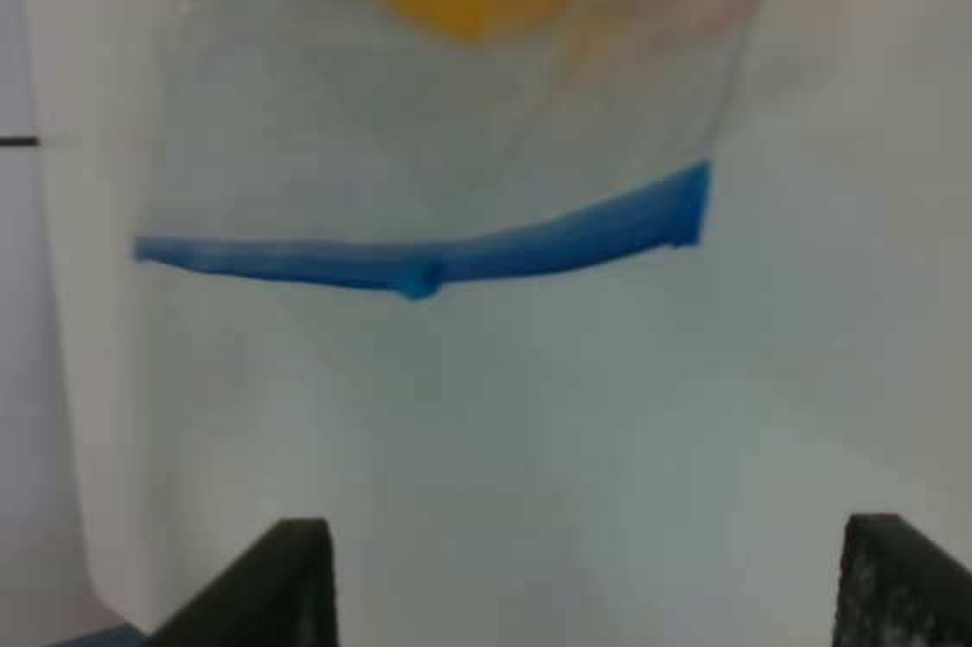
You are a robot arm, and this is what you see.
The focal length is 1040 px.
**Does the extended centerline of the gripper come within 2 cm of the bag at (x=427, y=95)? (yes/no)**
no

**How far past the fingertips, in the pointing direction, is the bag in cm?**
Approx. 25.2 cm.

